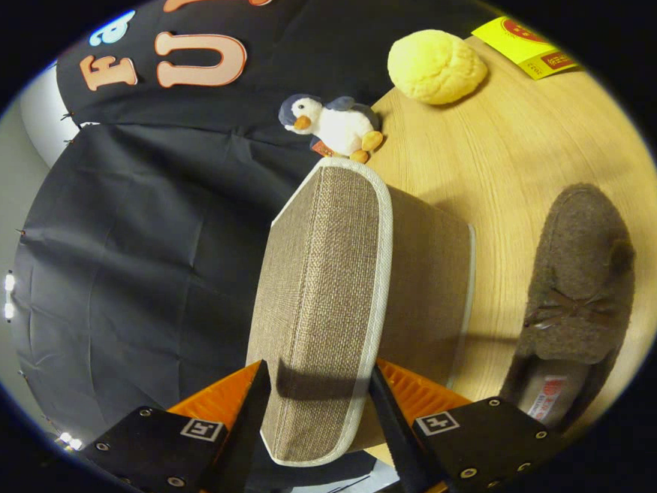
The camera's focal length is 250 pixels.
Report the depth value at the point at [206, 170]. 826 mm.
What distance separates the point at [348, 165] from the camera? 147 mm.
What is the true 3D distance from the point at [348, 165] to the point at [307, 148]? 846 mm.
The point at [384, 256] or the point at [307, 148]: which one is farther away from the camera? The point at [307, 148].
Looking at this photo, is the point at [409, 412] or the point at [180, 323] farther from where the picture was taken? The point at [180, 323].
